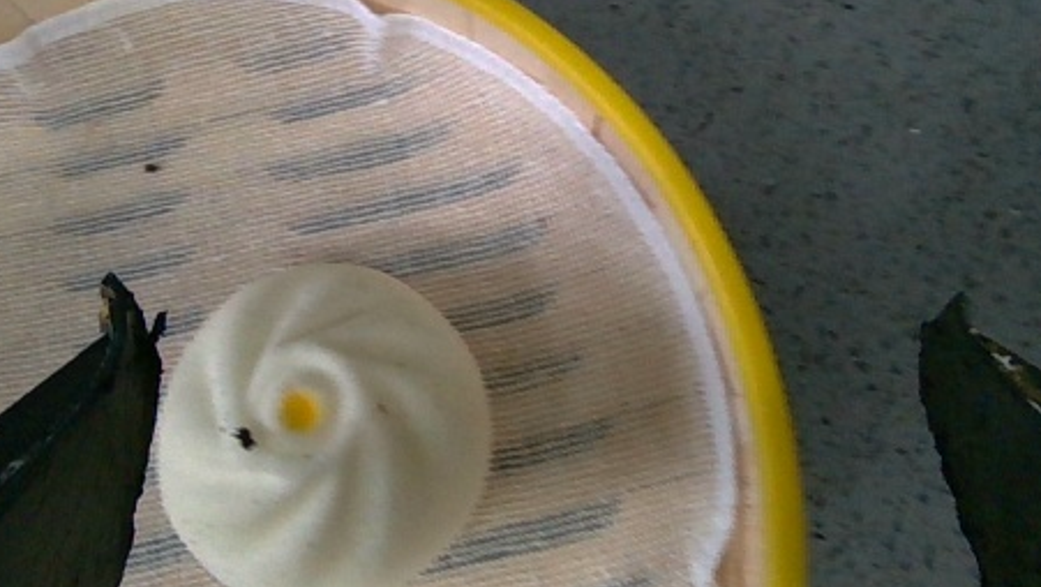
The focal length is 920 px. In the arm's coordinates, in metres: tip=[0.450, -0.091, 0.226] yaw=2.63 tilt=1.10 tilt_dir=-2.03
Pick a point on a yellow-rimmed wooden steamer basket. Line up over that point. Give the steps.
Yellow-rimmed wooden steamer basket: at (188, 102)
Where the gripper would land: (527, 505)
Gap right in the image: about -0.072 m
Gap up in the image: about 0.083 m
Image right, in the arm's axes = (cos(yaw), sin(yaw)) = (cos(2.63), sin(2.63)) = (-0.872, 0.490)
Image up, in the arm's axes = (-sin(yaw), cos(yaw)) = (-0.490, -0.872)
Move = gap right * image right + gap up * image up = -0.072 * (-0.872, 0.490) + 0.083 * (-0.490, -0.872) = (0.022, -0.108) m
Target = tip + move = (0.450, -0.091) + (0.022, -0.108) = (0.472, -0.199) m
Length of the move = sqrt(0.022^2 + (-0.108)^2) = 0.110 m
Lined up before the move (within 0.02 m)? 0.110 >= 0.02, so no
